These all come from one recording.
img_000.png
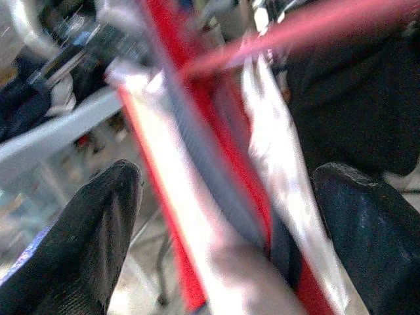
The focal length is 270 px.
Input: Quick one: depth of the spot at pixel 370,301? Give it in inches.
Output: ~2.9 inches
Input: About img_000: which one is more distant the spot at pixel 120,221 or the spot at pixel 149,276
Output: The spot at pixel 149,276
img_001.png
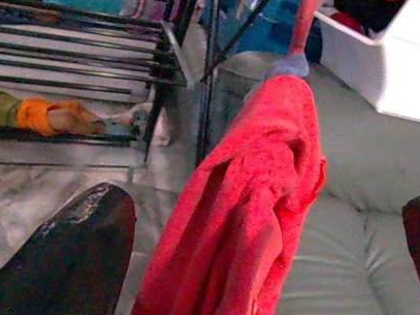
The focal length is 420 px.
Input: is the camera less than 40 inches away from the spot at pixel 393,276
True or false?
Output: True
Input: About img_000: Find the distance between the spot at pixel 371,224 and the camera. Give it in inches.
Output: ~2.7 inches
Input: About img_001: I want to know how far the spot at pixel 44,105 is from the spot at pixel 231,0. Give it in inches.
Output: ~24.2 inches
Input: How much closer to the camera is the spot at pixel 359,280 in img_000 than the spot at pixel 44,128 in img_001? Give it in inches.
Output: 42.8 inches
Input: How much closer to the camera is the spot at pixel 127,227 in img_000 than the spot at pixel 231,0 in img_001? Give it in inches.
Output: 30.8 inches
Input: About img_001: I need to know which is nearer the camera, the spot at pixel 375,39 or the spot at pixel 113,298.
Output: The spot at pixel 113,298
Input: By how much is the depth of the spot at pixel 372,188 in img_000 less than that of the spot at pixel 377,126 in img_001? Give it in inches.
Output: 22.1 inches
